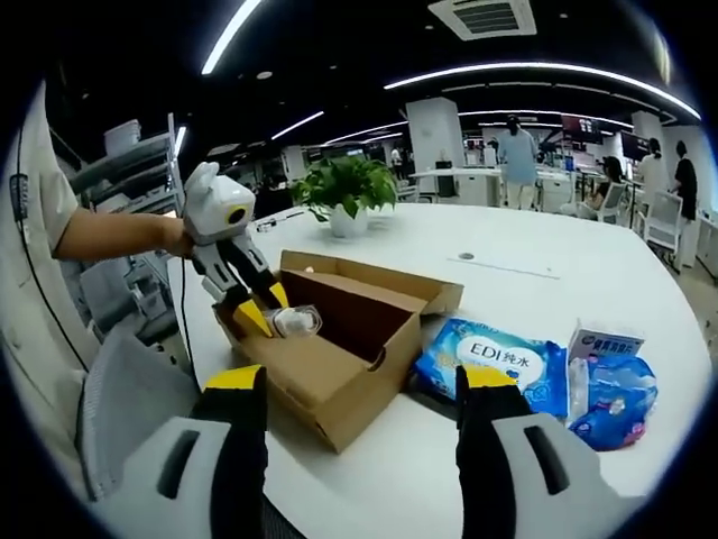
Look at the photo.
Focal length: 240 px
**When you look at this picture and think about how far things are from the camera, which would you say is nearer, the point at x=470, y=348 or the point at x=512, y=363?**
The point at x=512, y=363.

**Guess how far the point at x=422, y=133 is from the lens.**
493 cm.

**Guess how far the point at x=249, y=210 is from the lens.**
25 cm.

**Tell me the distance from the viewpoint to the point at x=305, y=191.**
77 cm.

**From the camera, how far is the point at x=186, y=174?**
461 cm.

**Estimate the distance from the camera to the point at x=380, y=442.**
19 cm.

